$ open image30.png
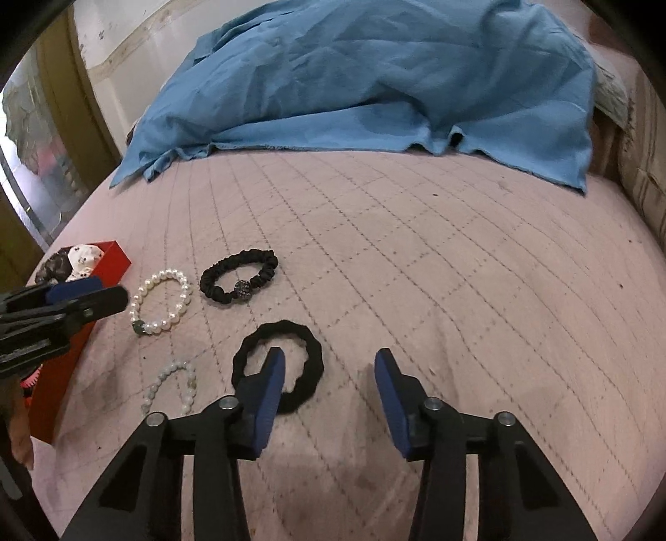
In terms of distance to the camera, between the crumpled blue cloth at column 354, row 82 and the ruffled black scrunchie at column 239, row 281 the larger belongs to the crumpled blue cloth.
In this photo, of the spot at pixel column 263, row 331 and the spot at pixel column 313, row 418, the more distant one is the spot at pixel column 263, row 331.
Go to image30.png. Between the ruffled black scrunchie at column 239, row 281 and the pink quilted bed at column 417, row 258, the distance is 12.6 cm.
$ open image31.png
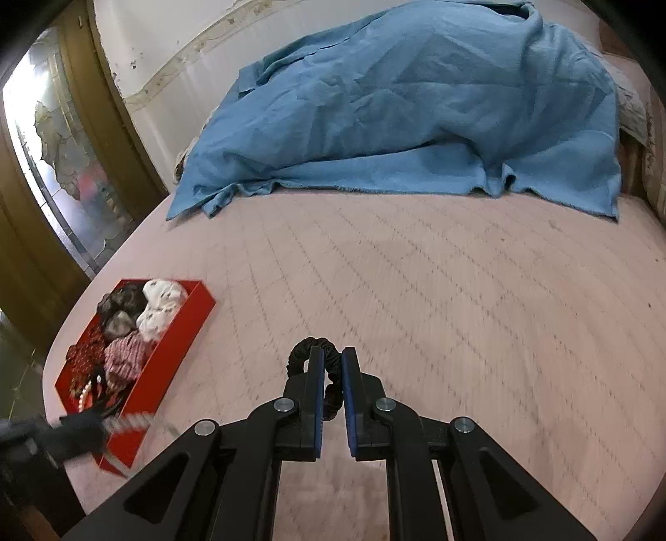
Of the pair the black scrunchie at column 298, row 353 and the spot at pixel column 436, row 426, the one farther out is the black scrunchie at column 298, row 353.
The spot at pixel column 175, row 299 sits 24.9 cm from the camera.
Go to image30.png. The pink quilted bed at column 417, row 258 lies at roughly 17.2 cm from the camera.
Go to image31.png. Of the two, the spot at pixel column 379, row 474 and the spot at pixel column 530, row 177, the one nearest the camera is the spot at pixel column 379, row 474.
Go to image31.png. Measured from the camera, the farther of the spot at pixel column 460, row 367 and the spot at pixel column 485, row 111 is the spot at pixel column 485, row 111.
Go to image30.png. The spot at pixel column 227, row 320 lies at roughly 16.4 cm from the camera.
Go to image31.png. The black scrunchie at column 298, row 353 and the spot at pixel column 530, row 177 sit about 41.0 cm from each other.
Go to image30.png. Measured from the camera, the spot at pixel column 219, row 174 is 32.2 cm away.
